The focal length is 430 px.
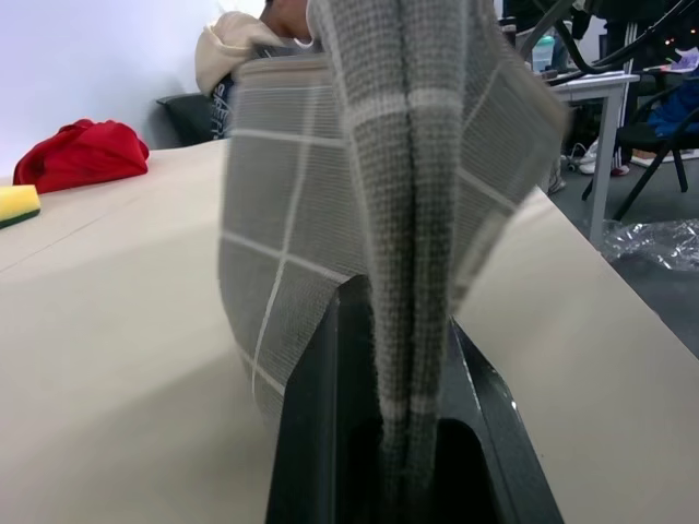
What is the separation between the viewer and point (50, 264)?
30.7 centimetres

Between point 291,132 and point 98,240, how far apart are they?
0.943 feet

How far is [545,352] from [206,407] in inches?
5.03

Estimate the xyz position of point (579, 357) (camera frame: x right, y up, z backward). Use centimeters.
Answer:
(8.8, -3.5, -16.3)

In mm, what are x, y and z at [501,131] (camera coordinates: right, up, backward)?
(40, 35, -112)

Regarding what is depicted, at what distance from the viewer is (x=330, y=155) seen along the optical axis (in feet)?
0.375

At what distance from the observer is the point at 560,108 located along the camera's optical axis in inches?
4.56

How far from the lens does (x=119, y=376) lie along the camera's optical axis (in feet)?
0.581

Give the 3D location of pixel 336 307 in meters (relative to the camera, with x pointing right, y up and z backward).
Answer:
(-0.002, -0.008, -0.077)

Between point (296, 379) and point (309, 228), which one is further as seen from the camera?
point (309, 228)

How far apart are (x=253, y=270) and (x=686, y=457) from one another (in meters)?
0.134

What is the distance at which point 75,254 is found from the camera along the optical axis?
0.319m

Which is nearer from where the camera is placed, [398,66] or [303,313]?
[398,66]

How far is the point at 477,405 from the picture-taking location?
0.205ft

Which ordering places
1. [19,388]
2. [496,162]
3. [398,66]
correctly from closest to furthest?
[398,66]
[496,162]
[19,388]

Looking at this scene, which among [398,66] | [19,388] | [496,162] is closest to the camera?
[398,66]

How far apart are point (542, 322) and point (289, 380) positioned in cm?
15.0

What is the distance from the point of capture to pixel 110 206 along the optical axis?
44.6 cm

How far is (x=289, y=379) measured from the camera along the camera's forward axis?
0.224 feet

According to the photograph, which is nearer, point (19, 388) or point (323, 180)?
point (323, 180)

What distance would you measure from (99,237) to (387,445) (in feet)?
1.185

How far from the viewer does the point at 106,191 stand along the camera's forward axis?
0.520 m

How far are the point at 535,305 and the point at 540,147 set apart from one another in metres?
0.101
